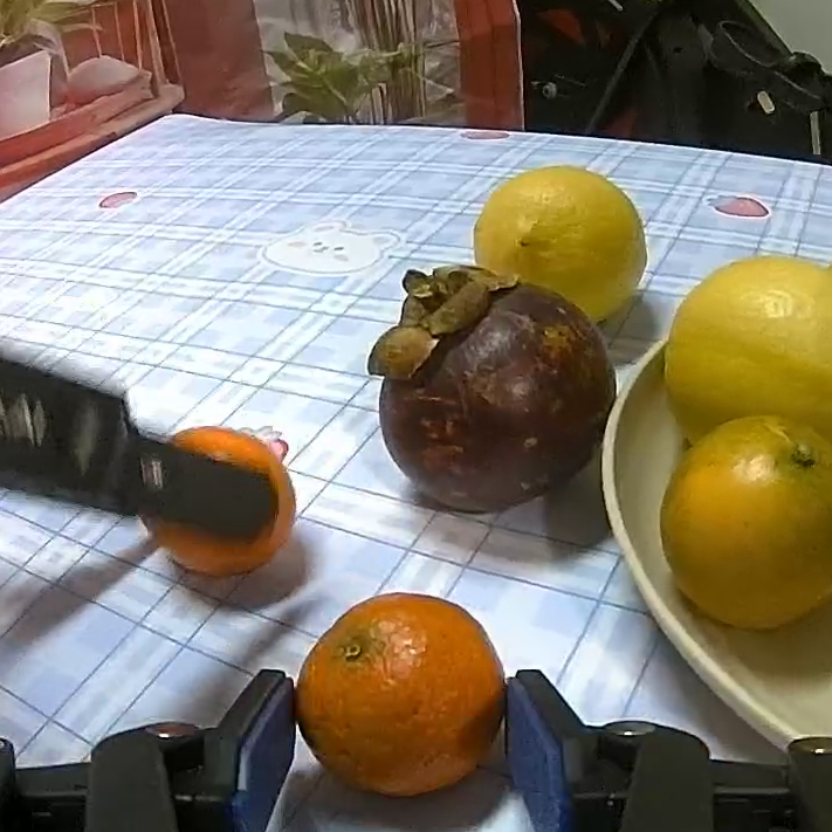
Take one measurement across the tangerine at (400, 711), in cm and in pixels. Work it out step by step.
Real size ≈ 3.3 cm
Edges: (400, 593), (400, 797)
Apparent size = 797 - 593 = 204 px
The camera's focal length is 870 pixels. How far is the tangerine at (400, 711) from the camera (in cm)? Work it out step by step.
Distance from the camera = focal length · real size / apparent size = 870 · 3.3 / 204 = 14.1 cm
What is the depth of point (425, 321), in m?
0.204
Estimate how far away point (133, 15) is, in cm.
87.1
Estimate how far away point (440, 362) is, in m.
0.198
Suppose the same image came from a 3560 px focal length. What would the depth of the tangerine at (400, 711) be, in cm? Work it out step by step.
Distance from the camera = focal length · real size / apparent size = 3560 · 3.3 / 204 = 57.6 cm
